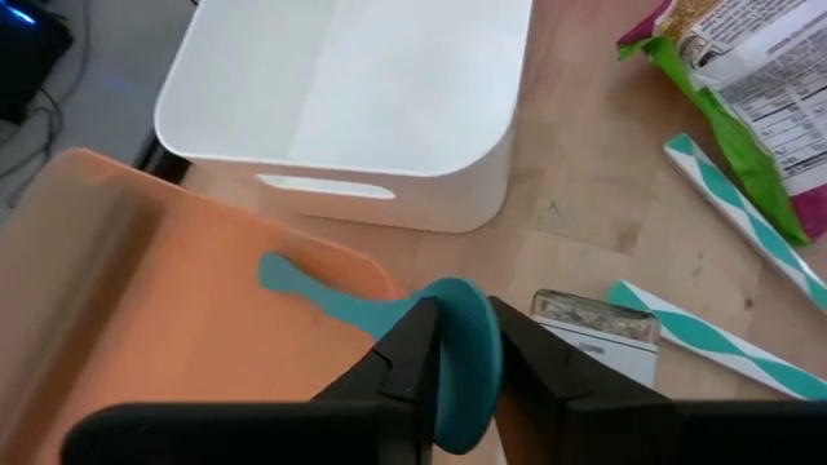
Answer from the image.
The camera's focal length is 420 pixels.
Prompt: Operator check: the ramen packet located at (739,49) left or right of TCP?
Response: right

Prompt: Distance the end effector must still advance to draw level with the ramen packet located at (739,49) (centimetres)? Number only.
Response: 7.1

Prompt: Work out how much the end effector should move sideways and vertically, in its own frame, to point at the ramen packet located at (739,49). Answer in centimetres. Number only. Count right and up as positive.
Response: [10.9, 6.8]

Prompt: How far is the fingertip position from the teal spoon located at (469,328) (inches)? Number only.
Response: 0.8

